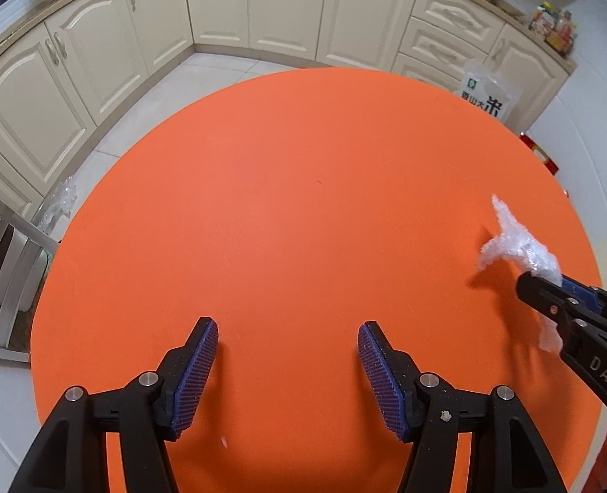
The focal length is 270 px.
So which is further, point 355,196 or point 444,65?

Point 444,65.

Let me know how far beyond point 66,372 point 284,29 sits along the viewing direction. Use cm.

Roughly 104.2 centimeters farther from the camera.

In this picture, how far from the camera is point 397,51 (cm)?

The camera is 108.2 centimeters from point 397,51.

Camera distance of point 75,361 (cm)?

Roughly 13.7 centimeters from the viewpoint.

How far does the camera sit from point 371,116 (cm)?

25.3 centimeters from the camera.

